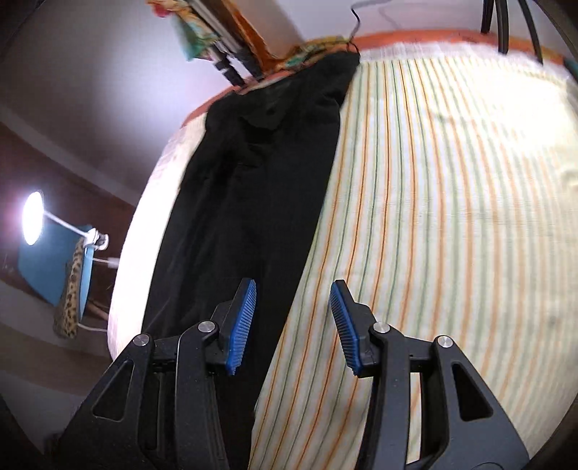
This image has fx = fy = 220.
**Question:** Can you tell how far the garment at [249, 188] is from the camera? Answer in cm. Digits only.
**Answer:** 20.3

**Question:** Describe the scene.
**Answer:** A dark piece of clothing lies spread along the edge of a surface covered in striped fabric. Two black gripper fingers with blue tips reach in from the bottom. A lit lamp and a blue object are off to the left, with thin black legs or poles near the top.

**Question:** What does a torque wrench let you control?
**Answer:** How tightly a fastener is turned

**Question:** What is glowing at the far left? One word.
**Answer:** Lamp

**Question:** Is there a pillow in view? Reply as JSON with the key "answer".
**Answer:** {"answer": "no"}

